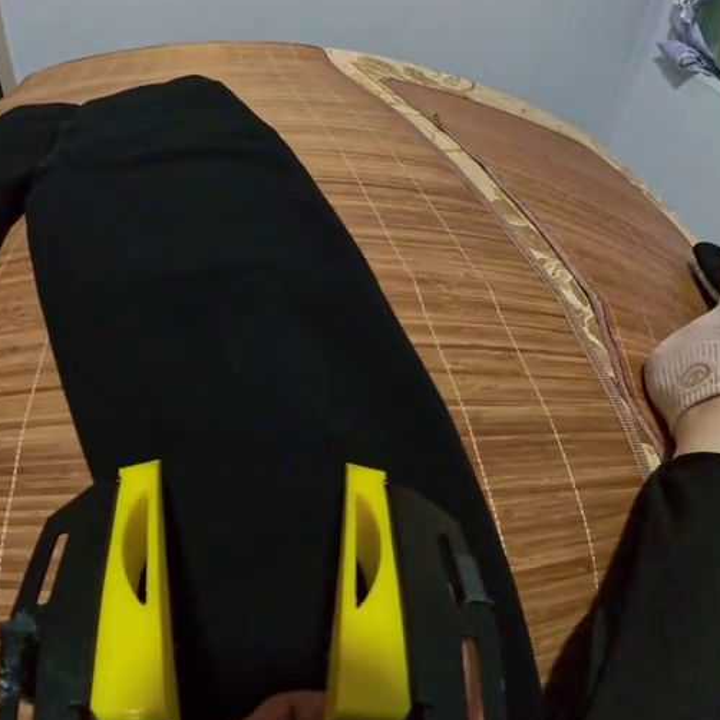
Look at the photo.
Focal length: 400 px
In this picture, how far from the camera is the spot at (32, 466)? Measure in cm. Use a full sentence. From where the picture was taken, the spot at (32, 466) is about 17.8 cm away.
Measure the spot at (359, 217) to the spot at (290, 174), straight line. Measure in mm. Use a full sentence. The Euclidean distance from the spot at (359, 217) to the spot at (290, 174) measures 89 mm.
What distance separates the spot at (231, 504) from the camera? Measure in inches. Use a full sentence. The camera sees the spot at (231, 504) at a depth of 7.3 in.
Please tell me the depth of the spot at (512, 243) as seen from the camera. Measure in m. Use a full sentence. The distance from the camera to the spot at (512, 243) is 0.467 m.
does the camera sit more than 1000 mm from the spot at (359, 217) no
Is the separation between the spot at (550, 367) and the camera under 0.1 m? no
